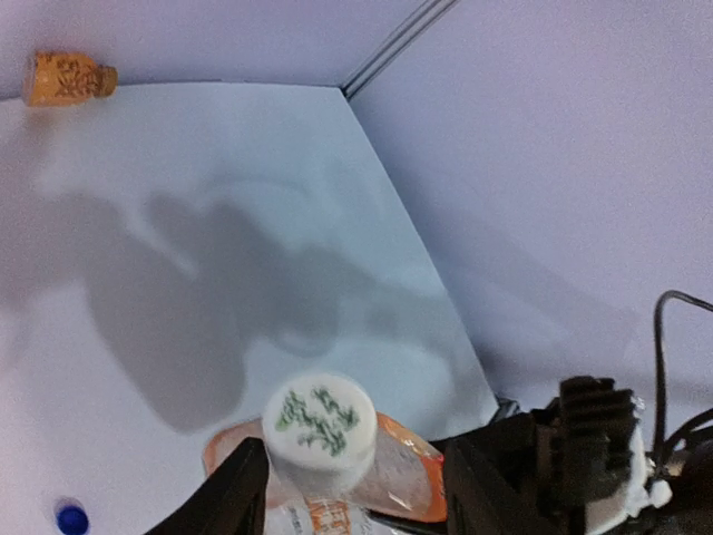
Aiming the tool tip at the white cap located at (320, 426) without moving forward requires 0.8 centimetres left and 1.4 centimetres up.
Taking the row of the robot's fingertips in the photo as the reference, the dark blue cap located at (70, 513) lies below it.
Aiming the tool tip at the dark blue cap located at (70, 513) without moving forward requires 24.9 centimetres left and 20.4 centimetres down.
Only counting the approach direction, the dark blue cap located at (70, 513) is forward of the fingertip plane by 4.0 centimetres.
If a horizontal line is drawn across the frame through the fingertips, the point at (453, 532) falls below it.
